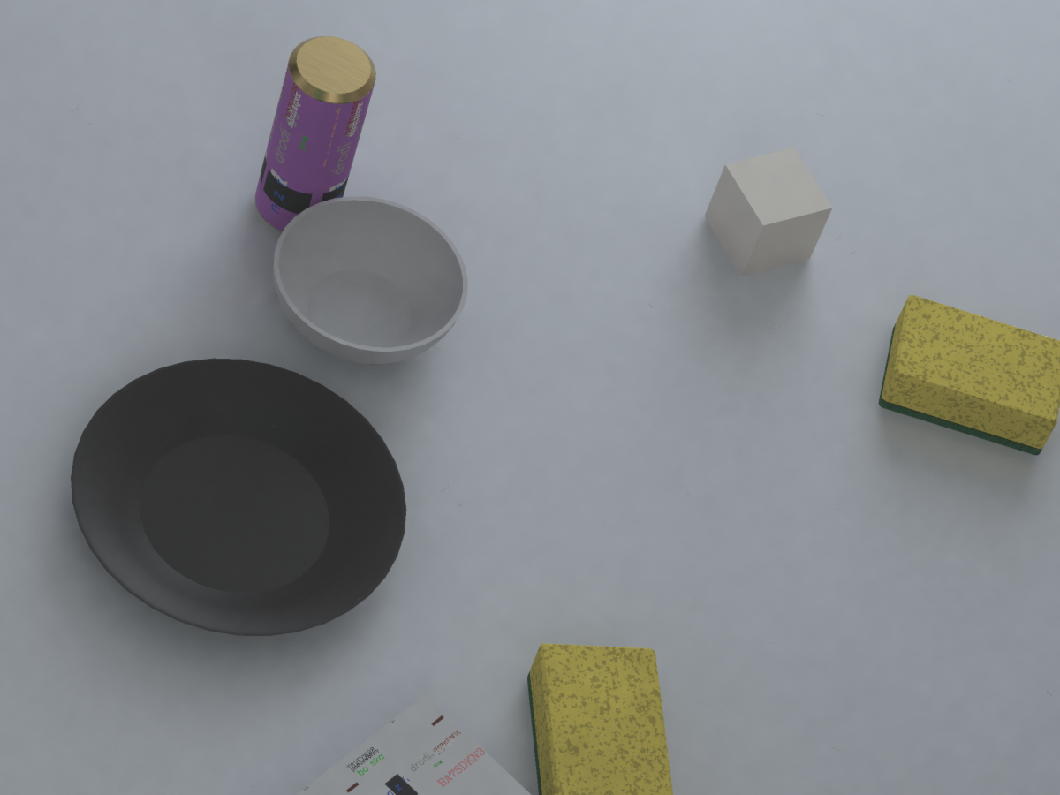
A string stretched from the sponge at pixel column 972, row 375 to the bowl at pixel column 368, row 279 would measure 0.38 m.
Looking through the camera, the can at pixel column 314, row 128 is about 2.22 m away.
From where the picture was taken, the plate at pixel column 238, row 497 is about 2.17 m away.
The can at pixel column 314, row 128 and the spot at column 738, row 186 sit about 0.29 m from each other.
